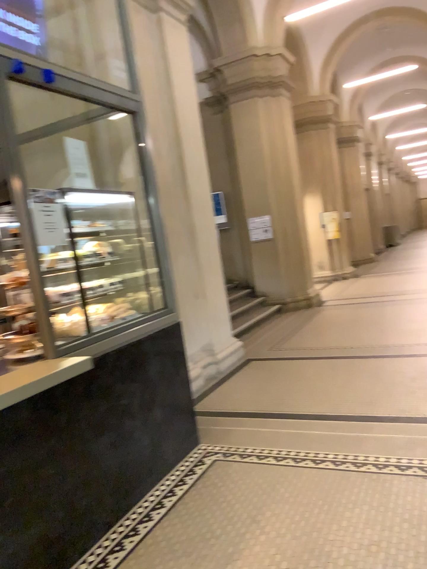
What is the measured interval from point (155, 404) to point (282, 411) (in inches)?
47.6

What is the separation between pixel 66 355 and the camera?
7.95 feet

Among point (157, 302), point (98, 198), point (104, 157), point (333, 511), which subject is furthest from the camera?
point (104, 157)

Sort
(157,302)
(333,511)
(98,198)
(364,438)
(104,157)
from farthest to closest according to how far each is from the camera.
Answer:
(104,157) → (157,302) → (364,438) → (98,198) → (333,511)

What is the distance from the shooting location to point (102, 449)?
2.60 meters

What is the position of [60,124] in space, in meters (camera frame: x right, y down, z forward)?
(-1.17, -1.20, 3.59)

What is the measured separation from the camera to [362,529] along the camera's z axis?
2244mm

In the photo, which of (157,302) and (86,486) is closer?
(86,486)

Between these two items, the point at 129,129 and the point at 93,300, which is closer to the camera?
the point at 93,300

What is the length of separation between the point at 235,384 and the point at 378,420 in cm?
159

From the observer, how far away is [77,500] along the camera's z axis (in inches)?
94.3

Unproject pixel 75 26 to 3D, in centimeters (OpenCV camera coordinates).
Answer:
(-118, -218, 403)

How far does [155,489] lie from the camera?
2.90m

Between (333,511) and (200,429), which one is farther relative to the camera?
(200,429)

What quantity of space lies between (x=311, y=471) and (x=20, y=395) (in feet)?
5.79

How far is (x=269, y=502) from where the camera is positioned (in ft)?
8.46

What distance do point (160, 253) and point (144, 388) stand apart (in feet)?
3.25

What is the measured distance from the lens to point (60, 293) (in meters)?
2.84

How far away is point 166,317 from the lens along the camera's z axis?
3.32 m

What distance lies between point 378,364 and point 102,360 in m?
2.97

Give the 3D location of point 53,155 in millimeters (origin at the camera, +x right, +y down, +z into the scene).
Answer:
(-1362, -1077, 4016)

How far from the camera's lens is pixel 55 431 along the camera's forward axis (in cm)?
230

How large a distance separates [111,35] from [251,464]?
11.9 feet
